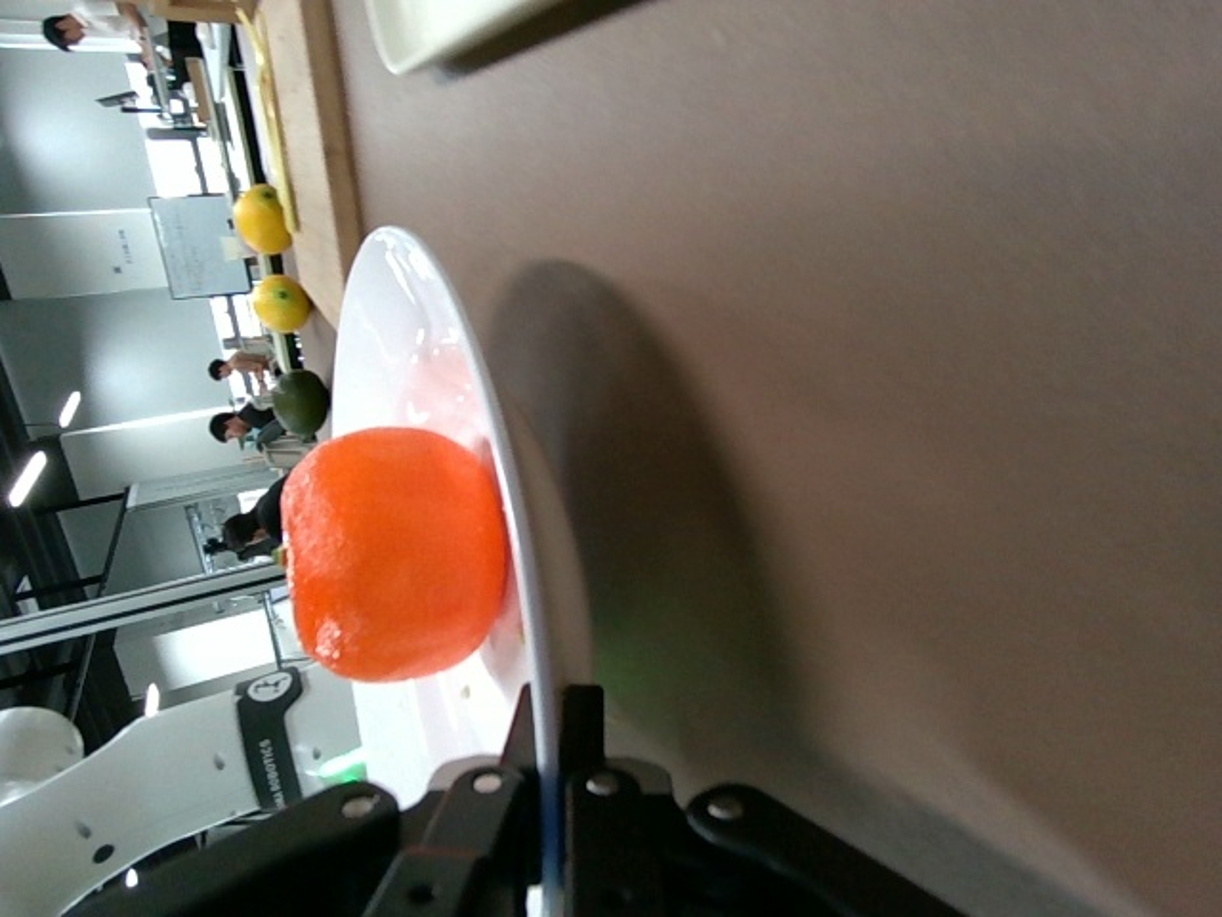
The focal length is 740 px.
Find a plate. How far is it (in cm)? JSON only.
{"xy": [417, 33], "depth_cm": 25.4}
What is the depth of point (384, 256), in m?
0.24
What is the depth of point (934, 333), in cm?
9.6
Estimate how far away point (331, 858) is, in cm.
10.1
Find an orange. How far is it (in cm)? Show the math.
Location: (392, 511)
Endpoints: (388, 429), (405, 677)
Size in the image = sqrt((405 - 388)**2 + (677 - 429)**2) = 249 px
Real size ~ 6.8 cm
Depth = focal length * real size / size in the image = 740 * 6.8 / 249 = 20.2 cm
